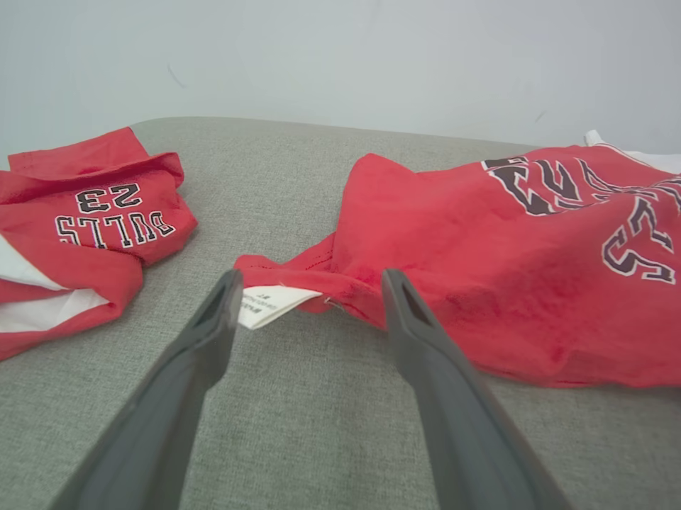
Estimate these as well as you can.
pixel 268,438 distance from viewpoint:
14.4 cm
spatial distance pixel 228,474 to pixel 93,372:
8.7 cm
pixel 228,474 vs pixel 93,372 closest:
Pixel 228,474
